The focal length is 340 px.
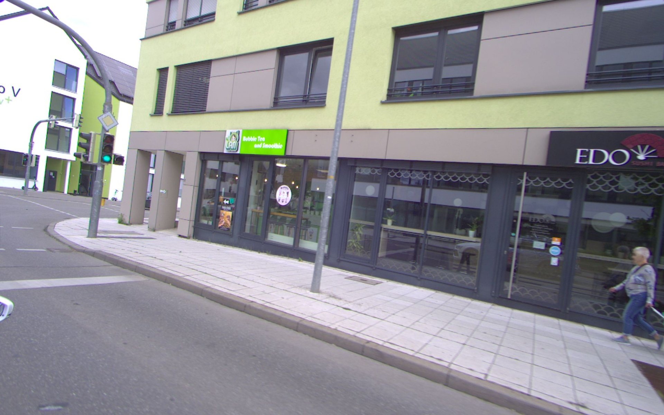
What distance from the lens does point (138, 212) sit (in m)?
15.1

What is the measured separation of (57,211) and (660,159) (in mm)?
22094

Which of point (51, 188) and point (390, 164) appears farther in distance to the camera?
point (51, 188)

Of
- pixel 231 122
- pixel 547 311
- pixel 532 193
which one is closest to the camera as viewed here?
pixel 547 311

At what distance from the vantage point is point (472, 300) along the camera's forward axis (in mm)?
7627

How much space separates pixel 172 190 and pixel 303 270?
8522 mm

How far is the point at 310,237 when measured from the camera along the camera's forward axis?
12274 mm

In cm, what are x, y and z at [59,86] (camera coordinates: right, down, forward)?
(-2619, -1197, 3261)

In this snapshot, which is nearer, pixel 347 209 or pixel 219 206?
pixel 347 209

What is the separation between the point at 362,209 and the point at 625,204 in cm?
2323

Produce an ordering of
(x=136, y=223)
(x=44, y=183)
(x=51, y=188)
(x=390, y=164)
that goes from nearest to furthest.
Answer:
1. (x=390, y=164)
2. (x=136, y=223)
3. (x=44, y=183)
4. (x=51, y=188)

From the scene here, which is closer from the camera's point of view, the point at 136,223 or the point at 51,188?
the point at 136,223

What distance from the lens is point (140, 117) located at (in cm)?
1486

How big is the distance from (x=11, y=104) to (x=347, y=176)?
36.0m

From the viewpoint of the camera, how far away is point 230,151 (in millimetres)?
11579

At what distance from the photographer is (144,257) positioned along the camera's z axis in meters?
7.65

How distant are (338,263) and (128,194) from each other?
10.9 metres

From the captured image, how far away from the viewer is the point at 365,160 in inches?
358

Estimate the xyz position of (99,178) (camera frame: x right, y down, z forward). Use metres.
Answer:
(-29.20, -4.56, 42.58)

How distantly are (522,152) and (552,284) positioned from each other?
3.79m

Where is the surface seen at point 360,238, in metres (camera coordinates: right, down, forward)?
(0.76, 0.58, 9.57)

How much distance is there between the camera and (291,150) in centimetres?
1038

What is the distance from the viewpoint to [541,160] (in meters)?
6.90
